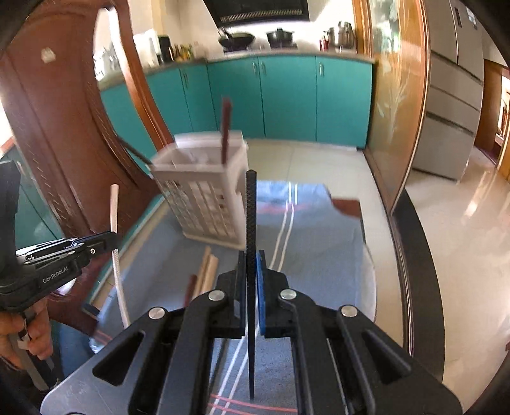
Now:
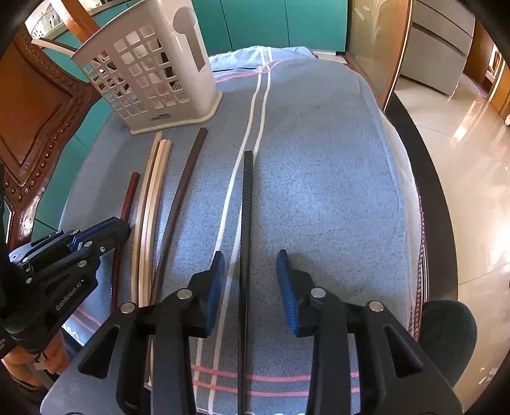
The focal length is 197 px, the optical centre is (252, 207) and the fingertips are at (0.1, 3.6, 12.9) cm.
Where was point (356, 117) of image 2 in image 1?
[346, 262]
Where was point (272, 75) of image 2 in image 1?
[294, 217]
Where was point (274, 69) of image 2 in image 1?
[296, 213]
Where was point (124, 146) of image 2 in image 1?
[178, 245]
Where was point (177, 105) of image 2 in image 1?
[226, 235]
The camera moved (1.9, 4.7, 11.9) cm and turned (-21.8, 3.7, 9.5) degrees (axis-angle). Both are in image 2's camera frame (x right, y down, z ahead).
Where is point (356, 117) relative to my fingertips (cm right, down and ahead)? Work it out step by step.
In image 1: (346, 262)
Lens distortion: too large to triangulate
Depth by eye ≈ 16.0 cm
Right of the camera ≈ 10.4 cm
Down from the camera ≈ -9.0 cm
Offset = (right, down, depth) - fingertips = (10.4, -9.0, 16.0) - (0.1, 3.6, 12.9) = (10.3, -12.6, 3.1) cm
Would the fingertips close on that exact spot? no
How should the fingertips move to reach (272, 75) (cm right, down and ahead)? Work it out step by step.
In image 1: (294, 217)
Lens distortion: too large to triangulate
Depth by eye ≈ 21.3 cm
Right of the camera ≈ 2.6 cm
Down from the camera ≈ -17.2 cm
Offset = (right, down, depth) - fingertips = (2.6, -17.2, 21.3) - (0.1, 3.6, 12.9) = (2.5, -20.8, 8.4) cm
Would the fingertips close on that exact spot? no
